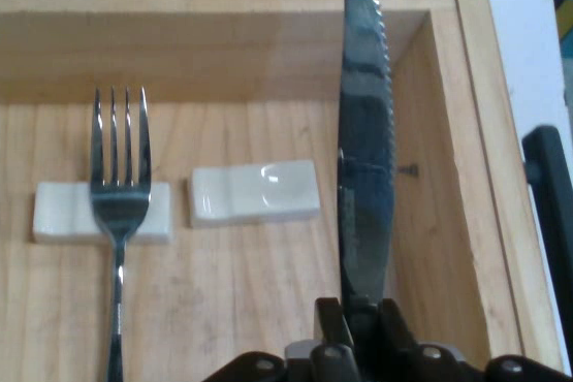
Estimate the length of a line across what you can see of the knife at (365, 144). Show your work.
Actual size: about 1.5 cm
Edges: (339, 144), (393, 144)
Apparent size = 393 - 339 = 54 px
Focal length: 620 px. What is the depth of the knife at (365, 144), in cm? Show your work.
Distance = focal length * actual size / apparent size = 620 * 1.5 / 54 = 17.2 cm
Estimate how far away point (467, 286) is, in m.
0.30
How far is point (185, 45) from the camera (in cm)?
35.1
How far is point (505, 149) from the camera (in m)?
0.31
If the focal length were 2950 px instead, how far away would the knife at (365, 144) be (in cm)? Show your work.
Distance = focal length * actual size / apparent size = 2950 * 1.5 / 54 = 81.9 cm
